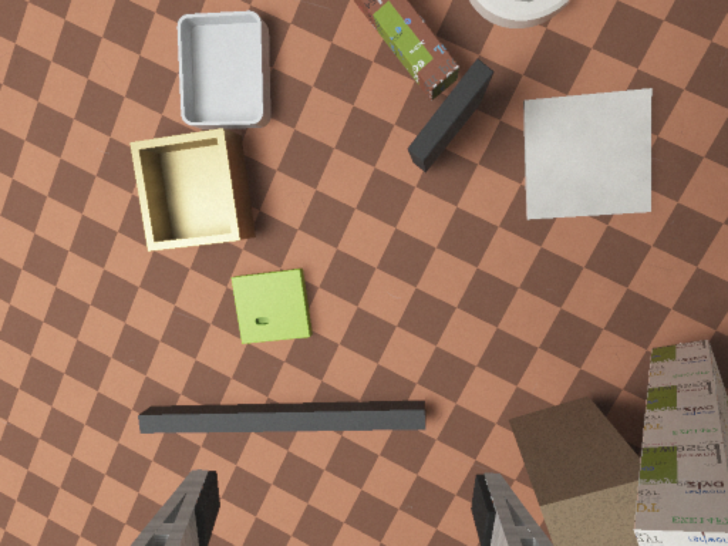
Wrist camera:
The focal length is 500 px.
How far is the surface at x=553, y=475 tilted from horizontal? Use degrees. 90°
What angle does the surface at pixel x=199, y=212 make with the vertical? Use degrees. 90°
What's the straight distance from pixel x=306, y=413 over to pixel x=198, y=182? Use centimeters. 21.8 centimetres
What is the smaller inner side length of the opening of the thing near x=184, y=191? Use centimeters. 6.7 centimetres
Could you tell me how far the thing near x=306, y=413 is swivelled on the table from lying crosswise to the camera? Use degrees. 4°
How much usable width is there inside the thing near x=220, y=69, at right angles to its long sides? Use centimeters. 6.5 centimetres
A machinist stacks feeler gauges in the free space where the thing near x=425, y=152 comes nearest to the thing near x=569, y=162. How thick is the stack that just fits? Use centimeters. 3.4 centimetres
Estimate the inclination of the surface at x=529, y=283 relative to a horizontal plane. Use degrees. 0°
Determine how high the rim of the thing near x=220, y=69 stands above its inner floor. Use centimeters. 1.8 centimetres
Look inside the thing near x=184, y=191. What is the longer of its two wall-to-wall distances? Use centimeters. 7.5 centimetres
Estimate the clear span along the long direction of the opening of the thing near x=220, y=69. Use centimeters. 8.1 centimetres
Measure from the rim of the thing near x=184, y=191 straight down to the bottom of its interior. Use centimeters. 3.1 centimetres
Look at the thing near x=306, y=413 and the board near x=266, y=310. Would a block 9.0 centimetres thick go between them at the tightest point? No
